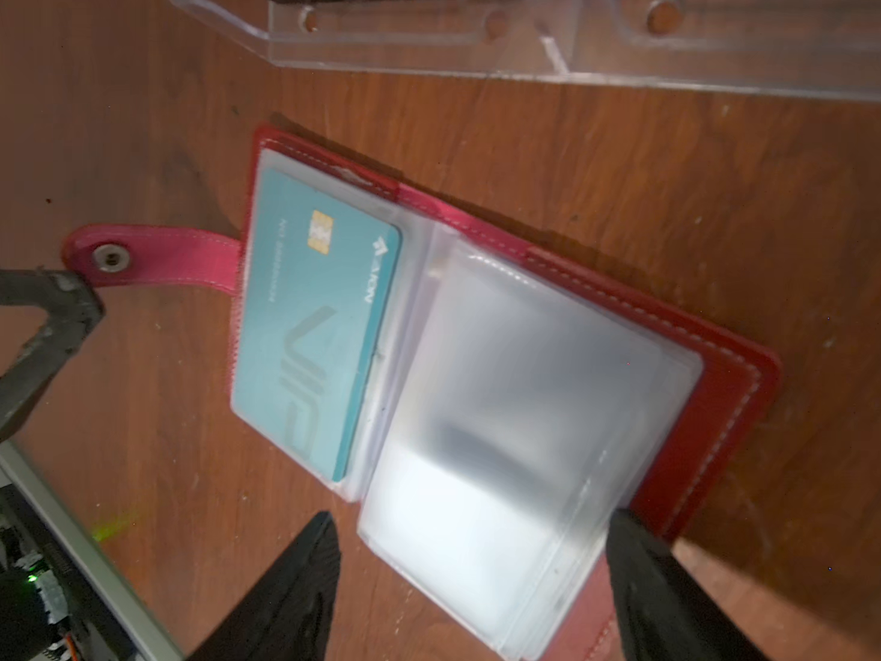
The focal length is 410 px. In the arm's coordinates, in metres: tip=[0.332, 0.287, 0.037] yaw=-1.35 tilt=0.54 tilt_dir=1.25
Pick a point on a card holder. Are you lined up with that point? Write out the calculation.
Card holder: pixel (553, 402)
Going straight down, the gripper lands at: (491, 498)
Gap right in the image ≈ 0.015 m
Gap up in the image ≈ 0.027 m
Image right, in the arm's axes = (cos(yaw), sin(yaw)) = (cos(-1.35), sin(-1.35)) = (0.219, -0.976)
Image up, in the arm's axes = (-sin(yaw), cos(yaw)) = (0.976, 0.219)
Move = gap right × image right + gap up × image up = 0.015 × (0.219, -0.976) + 0.027 × (0.976, 0.219) = (0.030, -0.009) m
New position = tip + move = (0.332, 0.287) + (0.030, -0.009) = (0.362, 0.278) m
Length of the move = √(0.030² + (-0.009)²) = 0.031 m
Lined up (within 0.02 m)? 0.031 ≥ 0.02, so no
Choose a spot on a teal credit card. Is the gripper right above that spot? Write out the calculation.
Teal credit card: pixel (324, 252)
Going straight down, the gripper lands at: (491, 498)
Gap right in the image ≈ -0.055 m
Gap up in the image ≈ 0.057 m
Image right, in the arm's axes = (cos(yaw), sin(yaw)) = (cos(-1.35), sin(-1.35)) = (0.219, -0.976)
Image up, in the arm's axes = (-sin(yaw), cos(yaw)) = (0.976, 0.219)
Move = gap right × image right + gap up × image up = -0.055 × (0.219, -0.976) + 0.057 × (0.976, 0.219) = (0.044, 0.066) m
New position = tip + move = (0.332, 0.287) + (0.044, 0.066) = (0.376, 0.353) m
Length of the move = √(0.044² + 0.066²) = 0.079 m
Lined up (within 0.02 m)? 0.079 ≥ 0.02, so no
